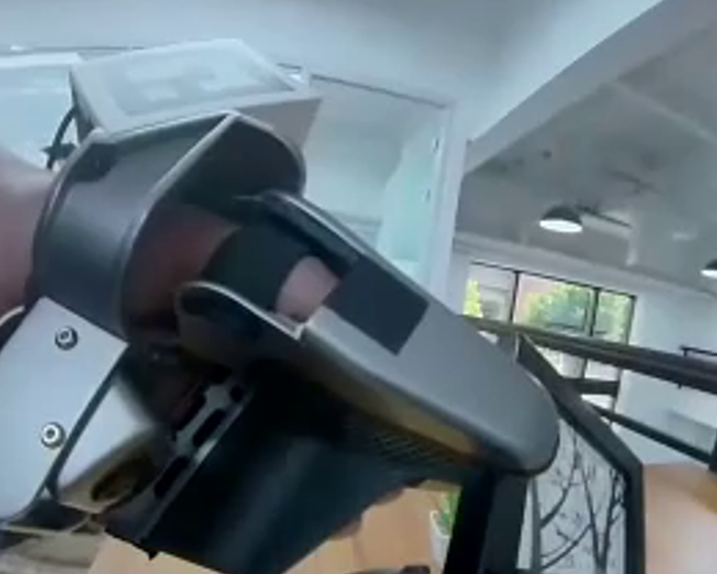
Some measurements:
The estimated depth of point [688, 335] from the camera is 5.07 meters.
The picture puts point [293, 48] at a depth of 2.50 meters.
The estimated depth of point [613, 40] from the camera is 1.30 meters.
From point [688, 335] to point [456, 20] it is 5.61 meters.
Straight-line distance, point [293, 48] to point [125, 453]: 2.84 meters.
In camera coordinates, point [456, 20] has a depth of 2.58 meters.
